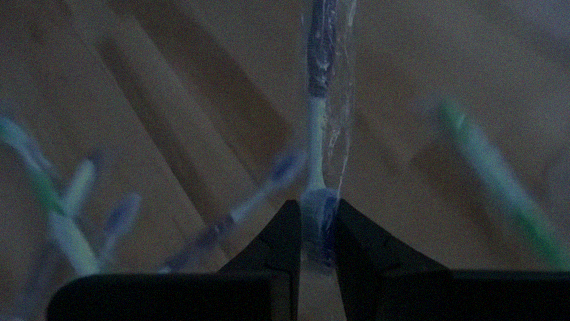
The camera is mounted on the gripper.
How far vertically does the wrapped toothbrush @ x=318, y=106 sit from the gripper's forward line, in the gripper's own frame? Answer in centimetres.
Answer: up by 3.6
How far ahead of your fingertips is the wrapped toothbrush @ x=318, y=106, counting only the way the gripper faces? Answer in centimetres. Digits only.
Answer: 1.6
